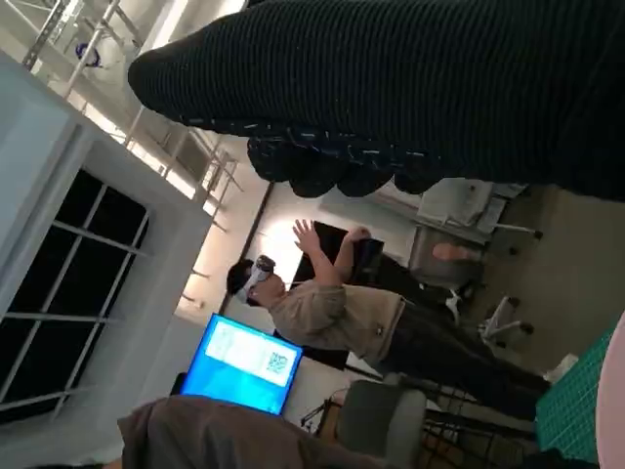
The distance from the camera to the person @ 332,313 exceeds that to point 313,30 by 1253 millimetres.
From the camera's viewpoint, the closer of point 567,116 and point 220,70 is point 567,116.
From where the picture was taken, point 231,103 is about 85 millimetres away.
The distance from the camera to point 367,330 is 1330 millimetres.
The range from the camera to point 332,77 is 74 millimetres.
